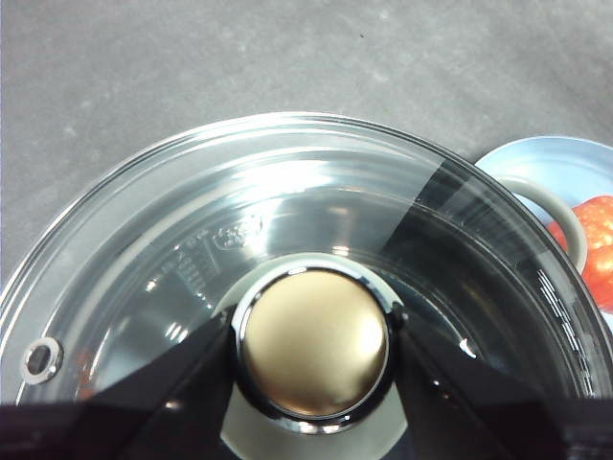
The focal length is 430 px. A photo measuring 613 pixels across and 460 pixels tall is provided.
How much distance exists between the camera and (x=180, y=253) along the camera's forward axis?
0.576 ft

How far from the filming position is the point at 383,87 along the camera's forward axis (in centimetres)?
43.0

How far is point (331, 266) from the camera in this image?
0.391ft

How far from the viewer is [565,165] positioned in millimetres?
388

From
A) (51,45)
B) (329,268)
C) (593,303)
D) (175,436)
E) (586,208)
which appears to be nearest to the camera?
(175,436)

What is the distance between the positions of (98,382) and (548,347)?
0.552 feet

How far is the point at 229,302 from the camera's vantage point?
0.131 metres

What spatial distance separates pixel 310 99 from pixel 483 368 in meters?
0.367

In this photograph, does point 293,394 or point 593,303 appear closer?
point 293,394

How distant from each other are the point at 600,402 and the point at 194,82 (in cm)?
43.6

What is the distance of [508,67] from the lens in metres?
0.447

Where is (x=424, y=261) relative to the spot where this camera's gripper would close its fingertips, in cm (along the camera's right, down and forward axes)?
(4.6, -1.4, 4.9)

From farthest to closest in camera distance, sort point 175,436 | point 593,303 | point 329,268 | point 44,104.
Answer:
1. point 44,104
2. point 593,303
3. point 329,268
4. point 175,436

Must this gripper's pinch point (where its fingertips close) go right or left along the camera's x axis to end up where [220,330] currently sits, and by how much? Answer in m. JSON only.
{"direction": "left", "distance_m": 0.024}

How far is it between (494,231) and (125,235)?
14.7 cm

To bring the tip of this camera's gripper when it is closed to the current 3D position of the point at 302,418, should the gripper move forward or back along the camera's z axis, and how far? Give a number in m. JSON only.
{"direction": "back", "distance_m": 0.027}

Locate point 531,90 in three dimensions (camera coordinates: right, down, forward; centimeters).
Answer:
(21.5, -13.9, 43.3)

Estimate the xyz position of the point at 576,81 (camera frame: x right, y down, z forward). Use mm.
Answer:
(264, -150, 439)

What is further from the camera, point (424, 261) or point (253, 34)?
point (253, 34)

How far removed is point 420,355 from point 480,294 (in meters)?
0.083

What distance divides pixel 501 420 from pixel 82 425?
65 millimetres

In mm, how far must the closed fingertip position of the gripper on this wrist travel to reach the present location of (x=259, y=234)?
60

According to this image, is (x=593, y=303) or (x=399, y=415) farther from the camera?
(x=593, y=303)

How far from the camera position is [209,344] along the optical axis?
0.340 feet

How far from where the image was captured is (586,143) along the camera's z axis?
1.267 feet

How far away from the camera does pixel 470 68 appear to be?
445mm

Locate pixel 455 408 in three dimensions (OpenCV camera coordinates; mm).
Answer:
(29, 37, 90)
